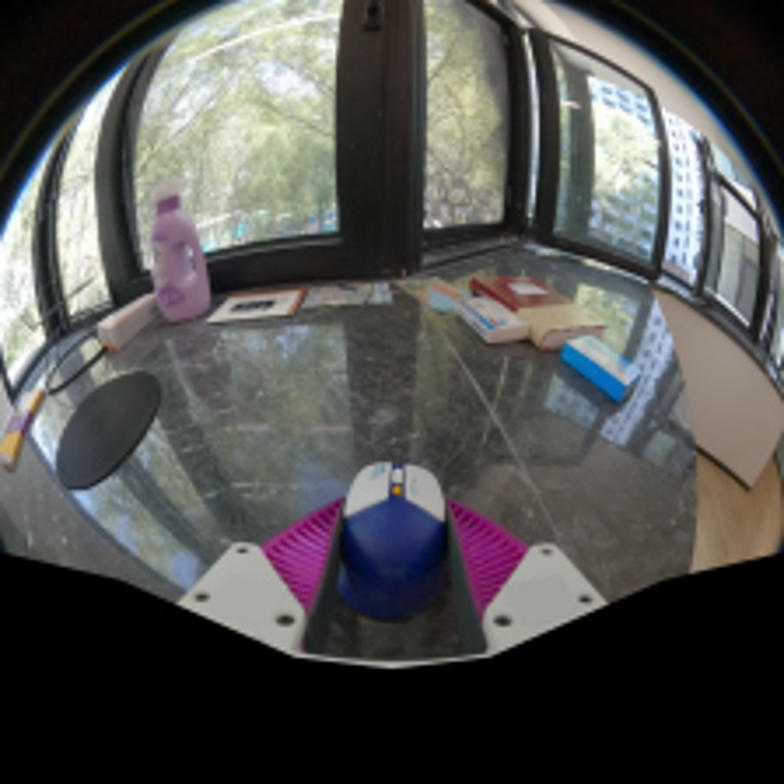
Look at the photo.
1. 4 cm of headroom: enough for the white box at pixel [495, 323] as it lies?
Yes.
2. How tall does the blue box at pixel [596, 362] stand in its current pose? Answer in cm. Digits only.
3
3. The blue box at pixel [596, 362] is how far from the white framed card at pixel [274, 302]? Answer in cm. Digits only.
50
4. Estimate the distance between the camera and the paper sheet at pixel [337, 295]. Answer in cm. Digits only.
51
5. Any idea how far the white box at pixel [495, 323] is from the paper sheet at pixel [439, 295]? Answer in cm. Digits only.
16
